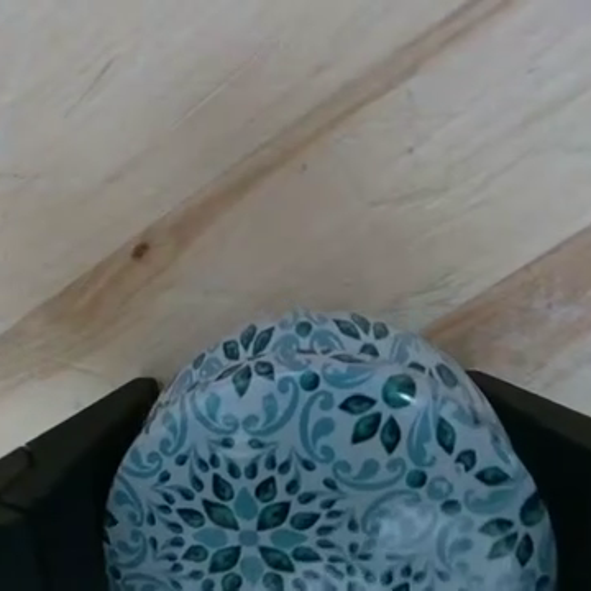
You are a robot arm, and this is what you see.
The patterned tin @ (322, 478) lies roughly 4 cm from the fingertips.
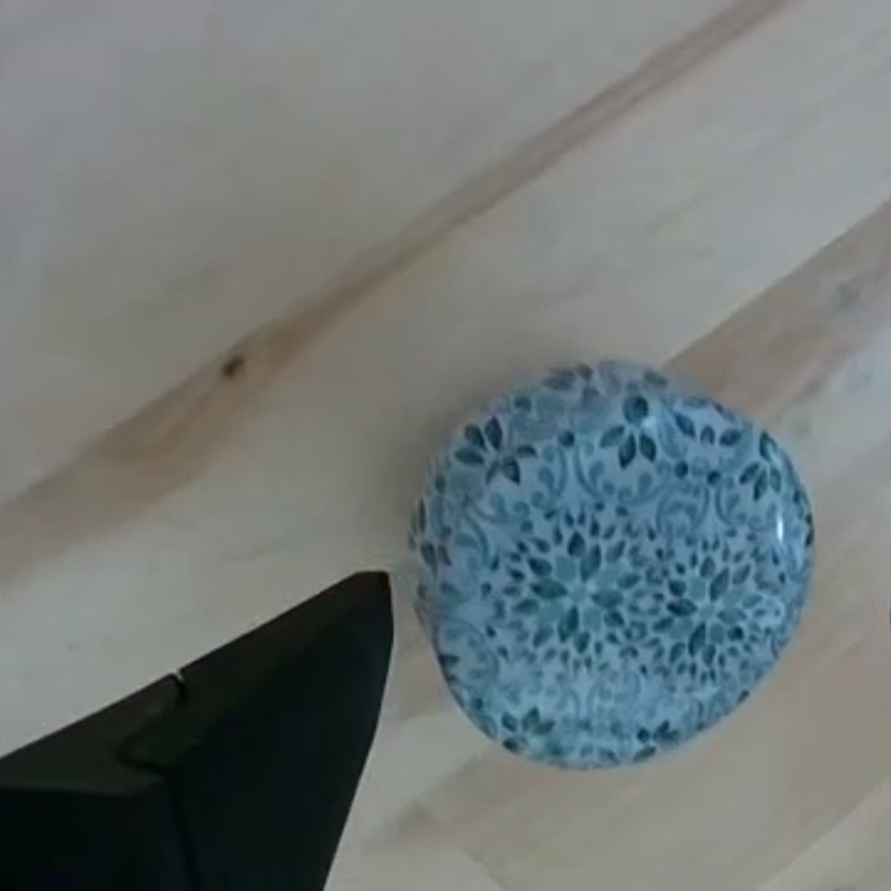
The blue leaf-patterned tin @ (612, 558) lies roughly 1 cm from the fingertips.
